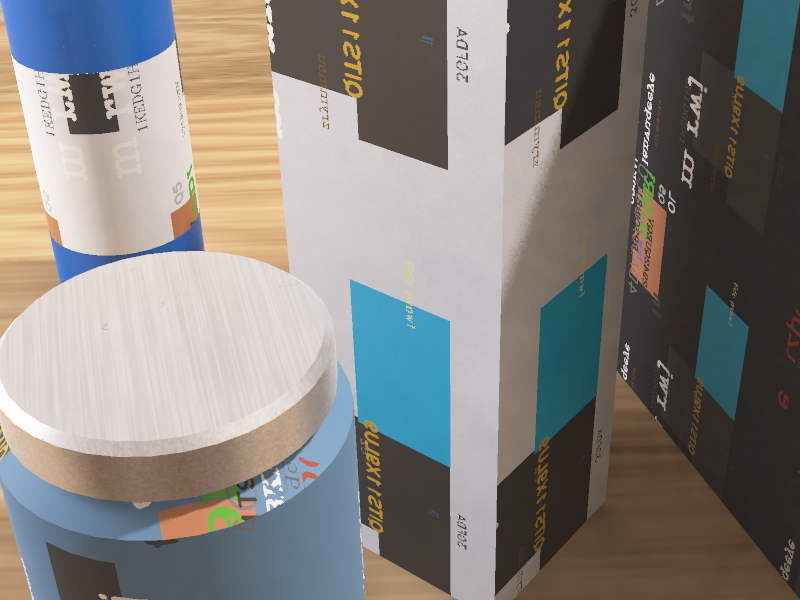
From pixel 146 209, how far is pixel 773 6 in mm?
246

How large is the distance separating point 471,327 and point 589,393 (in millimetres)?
69

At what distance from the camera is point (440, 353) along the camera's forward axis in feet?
1.118

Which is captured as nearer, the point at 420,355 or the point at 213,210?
the point at 420,355

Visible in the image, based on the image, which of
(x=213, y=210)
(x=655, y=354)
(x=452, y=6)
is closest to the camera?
(x=452, y=6)

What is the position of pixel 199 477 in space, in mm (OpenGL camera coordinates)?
(-37, -33, -234)

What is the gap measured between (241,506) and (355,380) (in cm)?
13.2

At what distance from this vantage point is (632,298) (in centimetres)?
45.6

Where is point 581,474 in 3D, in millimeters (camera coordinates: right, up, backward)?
(57, -55, -399)

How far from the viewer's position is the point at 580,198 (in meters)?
0.333

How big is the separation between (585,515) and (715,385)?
60 millimetres

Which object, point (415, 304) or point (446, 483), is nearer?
point (415, 304)

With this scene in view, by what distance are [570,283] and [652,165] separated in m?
0.093

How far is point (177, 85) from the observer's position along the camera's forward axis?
474 mm

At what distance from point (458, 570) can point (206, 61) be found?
590 mm

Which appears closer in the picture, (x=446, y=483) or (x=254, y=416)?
(x=254, y=416)

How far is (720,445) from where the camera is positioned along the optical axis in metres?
0.414

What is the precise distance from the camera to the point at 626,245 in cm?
36.7

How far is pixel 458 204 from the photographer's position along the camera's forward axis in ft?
1.019

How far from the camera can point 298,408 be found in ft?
0.792

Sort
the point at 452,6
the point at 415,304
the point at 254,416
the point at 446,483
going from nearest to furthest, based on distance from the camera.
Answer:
1. the point at 254,416
2. the point at 452,6
3. the point at 415,304
4. the point at 446,483

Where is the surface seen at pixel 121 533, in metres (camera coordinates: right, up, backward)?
(-0.052, -0.044, -0.237)

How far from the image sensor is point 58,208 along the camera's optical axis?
482mm
